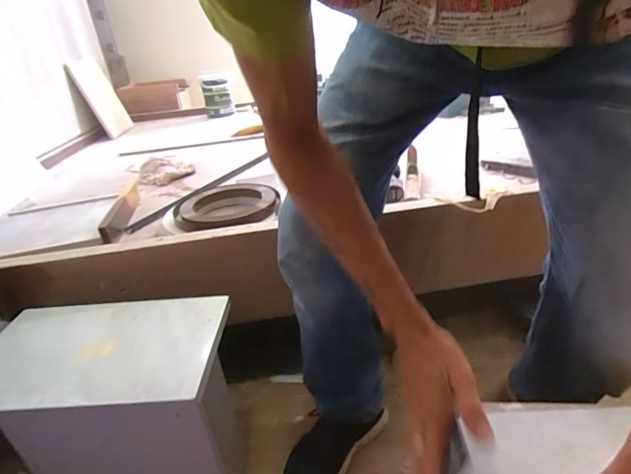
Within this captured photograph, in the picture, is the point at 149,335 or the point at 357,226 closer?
the point at 357,226

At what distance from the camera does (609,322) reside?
41.8 cm

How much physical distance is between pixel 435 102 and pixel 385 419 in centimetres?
61.0

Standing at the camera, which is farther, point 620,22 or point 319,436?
point 319,436

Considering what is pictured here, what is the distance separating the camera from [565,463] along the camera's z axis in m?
0.391

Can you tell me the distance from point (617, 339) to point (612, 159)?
0.643 feet

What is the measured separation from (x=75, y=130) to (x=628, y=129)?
2.325 meters

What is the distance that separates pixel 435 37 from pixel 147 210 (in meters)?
0.914

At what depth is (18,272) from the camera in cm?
65.8

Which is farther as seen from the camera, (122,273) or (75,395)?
(122,273)

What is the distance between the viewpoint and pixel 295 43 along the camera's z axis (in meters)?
0.320

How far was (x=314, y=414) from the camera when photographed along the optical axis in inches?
29.34

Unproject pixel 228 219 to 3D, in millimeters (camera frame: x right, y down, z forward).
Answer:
(-181, -36, 805)

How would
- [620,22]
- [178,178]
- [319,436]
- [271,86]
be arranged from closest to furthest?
1. [620,22]
2. [271,86]
3. [319,436]
4. [178,178]

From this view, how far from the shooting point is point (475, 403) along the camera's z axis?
1.220 ft

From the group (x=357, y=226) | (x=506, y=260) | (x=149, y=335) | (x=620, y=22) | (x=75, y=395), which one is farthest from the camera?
(x=506, y=260)

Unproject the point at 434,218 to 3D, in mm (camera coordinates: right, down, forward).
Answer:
(242, -38, 780)

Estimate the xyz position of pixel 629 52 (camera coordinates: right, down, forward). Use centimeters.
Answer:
(31.8, -18.7, 38.9)

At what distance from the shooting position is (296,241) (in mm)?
526

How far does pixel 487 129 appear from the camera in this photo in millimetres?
1631

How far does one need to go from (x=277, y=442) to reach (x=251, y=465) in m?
0.069

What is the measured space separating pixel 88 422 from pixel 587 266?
62.1 cm

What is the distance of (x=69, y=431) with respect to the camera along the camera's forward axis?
0.490 meters
